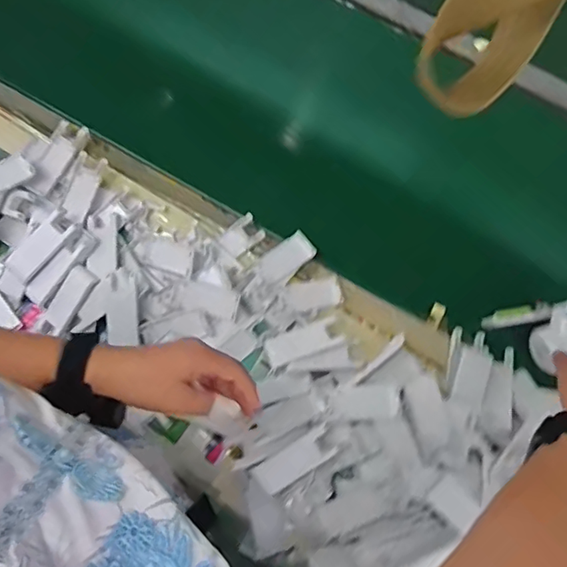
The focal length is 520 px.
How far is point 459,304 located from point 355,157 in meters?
0.381

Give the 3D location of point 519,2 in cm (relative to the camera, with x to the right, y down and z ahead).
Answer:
(7.5, -9.0, 16.5)

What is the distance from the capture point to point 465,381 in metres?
0.642

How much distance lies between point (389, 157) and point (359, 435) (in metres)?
0.624

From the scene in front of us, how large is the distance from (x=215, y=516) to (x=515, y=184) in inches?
26.75

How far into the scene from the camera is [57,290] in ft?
2.131

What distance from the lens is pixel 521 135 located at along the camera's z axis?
0.822 m

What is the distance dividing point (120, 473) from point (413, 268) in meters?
0.784

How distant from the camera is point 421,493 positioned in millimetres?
587

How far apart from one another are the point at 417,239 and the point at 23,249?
2.217 ft

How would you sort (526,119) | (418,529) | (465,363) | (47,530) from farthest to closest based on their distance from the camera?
(526,119) > (465,363) > (418,529) > (47,530)

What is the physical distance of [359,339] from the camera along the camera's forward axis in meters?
0.671

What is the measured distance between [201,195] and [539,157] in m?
0.527

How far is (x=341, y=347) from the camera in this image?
2.095ft

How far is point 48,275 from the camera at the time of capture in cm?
65.4

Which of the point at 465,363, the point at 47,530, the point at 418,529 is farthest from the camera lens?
the point at 465,363

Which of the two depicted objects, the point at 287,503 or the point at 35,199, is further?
the point at 35,199

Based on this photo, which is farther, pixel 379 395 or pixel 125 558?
pixel 379 395

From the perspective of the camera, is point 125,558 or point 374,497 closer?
point 125,558

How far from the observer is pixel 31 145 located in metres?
0.713

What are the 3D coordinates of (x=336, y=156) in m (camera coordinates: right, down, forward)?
(0.115, -0.275, 1.120)

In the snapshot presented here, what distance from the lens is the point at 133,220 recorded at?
0.698 meters

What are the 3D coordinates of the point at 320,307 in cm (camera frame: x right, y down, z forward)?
(4.8, 3.1, 67.4)
